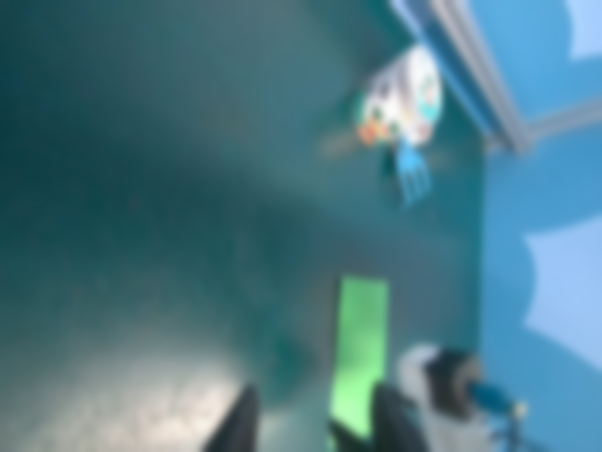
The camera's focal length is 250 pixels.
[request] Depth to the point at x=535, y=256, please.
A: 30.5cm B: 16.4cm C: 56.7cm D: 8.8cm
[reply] C
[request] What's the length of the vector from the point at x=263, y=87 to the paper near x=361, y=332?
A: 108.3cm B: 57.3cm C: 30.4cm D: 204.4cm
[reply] C
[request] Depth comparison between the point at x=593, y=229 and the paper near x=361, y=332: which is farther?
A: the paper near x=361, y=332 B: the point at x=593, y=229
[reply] B
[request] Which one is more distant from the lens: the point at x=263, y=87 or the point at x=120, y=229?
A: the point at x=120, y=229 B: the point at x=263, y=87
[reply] B
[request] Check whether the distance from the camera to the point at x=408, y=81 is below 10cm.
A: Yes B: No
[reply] B
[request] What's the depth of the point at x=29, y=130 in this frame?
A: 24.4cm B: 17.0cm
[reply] B
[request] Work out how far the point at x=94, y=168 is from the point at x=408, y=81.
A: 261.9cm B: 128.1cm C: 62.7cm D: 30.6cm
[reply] D
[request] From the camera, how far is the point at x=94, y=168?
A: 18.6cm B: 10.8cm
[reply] A
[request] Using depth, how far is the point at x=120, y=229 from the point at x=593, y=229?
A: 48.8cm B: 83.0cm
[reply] B
